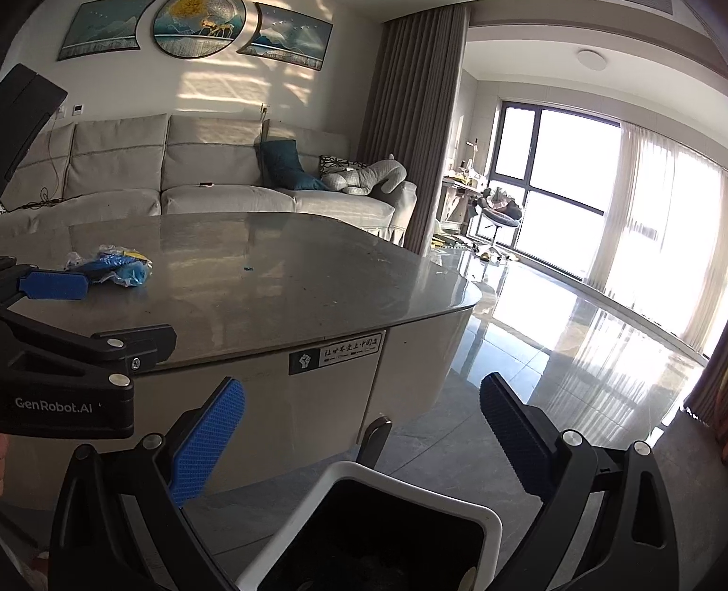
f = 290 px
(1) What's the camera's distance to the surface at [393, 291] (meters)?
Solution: roughly 0.413 meters
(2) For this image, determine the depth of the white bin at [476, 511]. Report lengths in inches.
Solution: roughly 8.9 inches
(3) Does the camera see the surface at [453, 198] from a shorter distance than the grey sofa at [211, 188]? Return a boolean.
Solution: false
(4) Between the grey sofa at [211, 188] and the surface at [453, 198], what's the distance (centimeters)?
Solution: roughly 285.5 centimeters
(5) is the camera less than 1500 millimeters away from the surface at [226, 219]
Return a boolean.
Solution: true
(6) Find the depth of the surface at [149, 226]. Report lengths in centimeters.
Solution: roughly 53.6 centimeters
